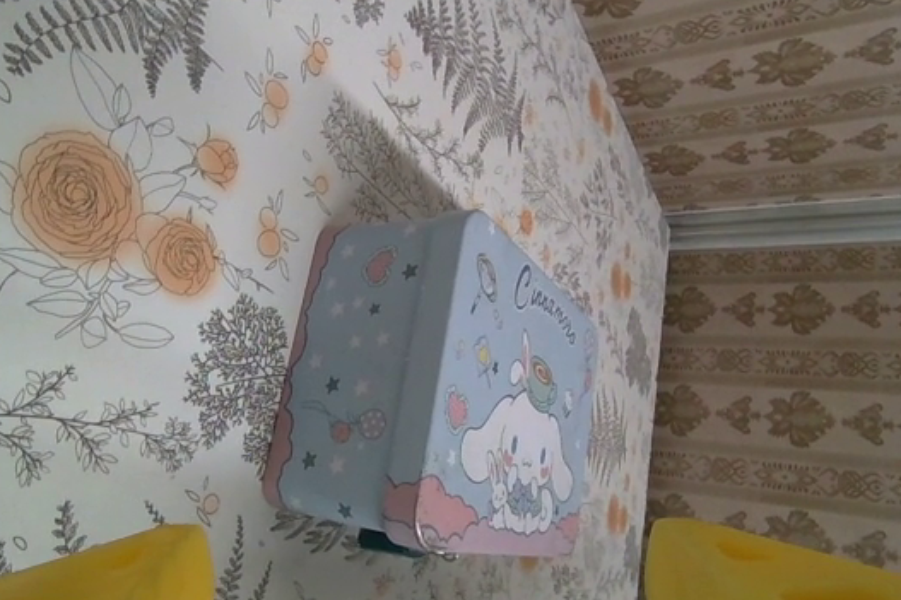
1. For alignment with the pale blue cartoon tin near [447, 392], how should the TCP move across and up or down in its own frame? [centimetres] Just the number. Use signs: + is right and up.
(0.8, -6.0)
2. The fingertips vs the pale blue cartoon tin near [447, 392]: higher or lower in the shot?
lower
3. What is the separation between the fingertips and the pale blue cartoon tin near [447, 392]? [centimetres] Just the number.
14.6
